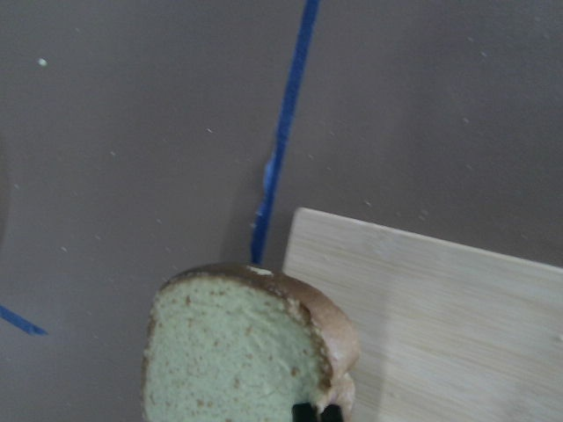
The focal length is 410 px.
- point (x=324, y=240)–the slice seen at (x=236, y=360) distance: 3 inches
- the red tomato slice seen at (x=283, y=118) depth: no red tomato slice visible
